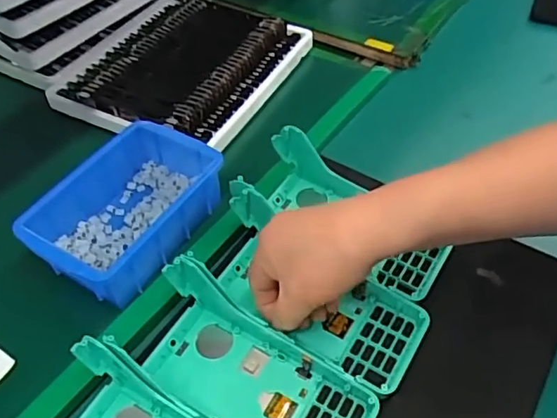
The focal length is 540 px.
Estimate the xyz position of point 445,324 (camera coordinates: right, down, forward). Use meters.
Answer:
(0.128, 0.089, 0.418)

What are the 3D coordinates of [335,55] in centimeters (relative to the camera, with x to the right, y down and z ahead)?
(6.5, -17.5, 61.8)

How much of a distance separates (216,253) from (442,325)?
0.19m

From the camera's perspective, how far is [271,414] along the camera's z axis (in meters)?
0.36

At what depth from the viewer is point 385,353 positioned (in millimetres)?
387

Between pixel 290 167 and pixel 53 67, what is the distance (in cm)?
30.6

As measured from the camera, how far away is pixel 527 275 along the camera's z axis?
432mm

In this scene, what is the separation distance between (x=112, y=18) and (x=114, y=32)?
1.5cm

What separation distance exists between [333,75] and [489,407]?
363 mm

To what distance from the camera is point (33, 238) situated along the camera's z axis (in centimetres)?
39.1

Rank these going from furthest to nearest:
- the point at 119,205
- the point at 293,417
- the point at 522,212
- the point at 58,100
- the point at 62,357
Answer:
1. the point at 58,100
2. the point at 119,205
3. the point at 62,357
4. the point at 293,417
5. the point at 522,212

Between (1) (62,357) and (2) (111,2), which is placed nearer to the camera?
(1) (62,357)

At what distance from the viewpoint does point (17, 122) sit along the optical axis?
599mm

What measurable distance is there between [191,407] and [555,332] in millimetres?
277

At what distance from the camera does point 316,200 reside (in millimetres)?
480

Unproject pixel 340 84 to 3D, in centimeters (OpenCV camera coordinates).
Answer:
(6.7, -13.4, 58.4)

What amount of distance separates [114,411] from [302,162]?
9.77 inches

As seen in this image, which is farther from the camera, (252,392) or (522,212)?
(252,392)

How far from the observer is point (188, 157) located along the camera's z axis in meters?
0.46

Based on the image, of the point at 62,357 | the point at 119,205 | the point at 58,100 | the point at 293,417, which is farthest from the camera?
the point at 58,100

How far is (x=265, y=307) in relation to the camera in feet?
1.28

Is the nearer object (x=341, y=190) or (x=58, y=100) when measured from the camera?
(x=341, y=190)

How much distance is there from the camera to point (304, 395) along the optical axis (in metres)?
0.37
